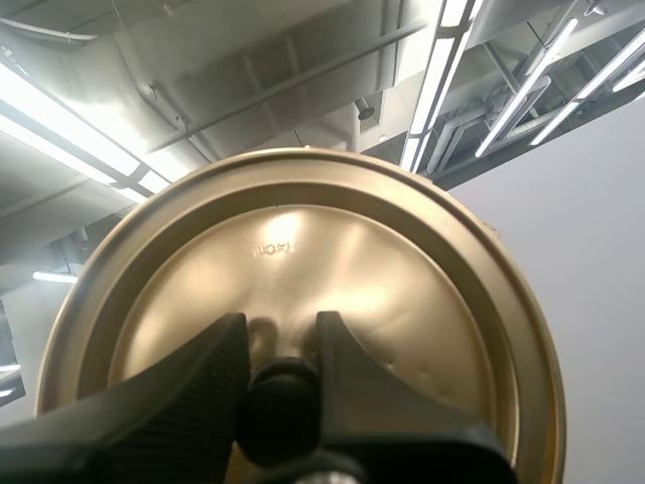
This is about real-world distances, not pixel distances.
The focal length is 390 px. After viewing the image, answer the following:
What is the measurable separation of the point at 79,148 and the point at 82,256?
1.58 metres

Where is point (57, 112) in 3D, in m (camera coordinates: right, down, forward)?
(-0.973, -0.460, 1.390)

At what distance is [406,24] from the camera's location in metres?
1.96

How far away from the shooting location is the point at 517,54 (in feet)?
10.05

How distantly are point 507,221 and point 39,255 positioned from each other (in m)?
3.12

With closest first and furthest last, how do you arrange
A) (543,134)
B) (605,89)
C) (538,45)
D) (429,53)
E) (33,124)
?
(33,124) < (429,53) < (538,45) < (605,89) < (543,134)

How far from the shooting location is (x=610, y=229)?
44.4 centimetres

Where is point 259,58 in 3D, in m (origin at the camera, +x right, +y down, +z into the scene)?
(-0.327, -0.850, 1.824)

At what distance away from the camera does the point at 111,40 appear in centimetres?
153.2

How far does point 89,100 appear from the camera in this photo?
66.66 inches

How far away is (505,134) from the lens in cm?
385.0

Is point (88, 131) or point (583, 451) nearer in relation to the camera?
point (583, 451)

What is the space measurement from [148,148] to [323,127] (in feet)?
4.29

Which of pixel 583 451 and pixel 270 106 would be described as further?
pixel 270 106

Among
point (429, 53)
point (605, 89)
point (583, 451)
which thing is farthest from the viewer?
point (605, 89)

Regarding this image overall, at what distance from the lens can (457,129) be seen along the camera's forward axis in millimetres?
3764

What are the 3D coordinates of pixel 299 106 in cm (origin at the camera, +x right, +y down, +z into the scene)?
(-17.3, -78.2, 227.9)

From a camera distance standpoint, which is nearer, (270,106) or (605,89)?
(270,106)

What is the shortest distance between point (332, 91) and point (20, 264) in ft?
7.87

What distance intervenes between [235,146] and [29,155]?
1040 millimetres

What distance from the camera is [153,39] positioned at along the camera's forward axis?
155.3 centimetres

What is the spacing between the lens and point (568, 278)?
44.0 centimetres

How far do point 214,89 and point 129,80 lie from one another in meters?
0.38
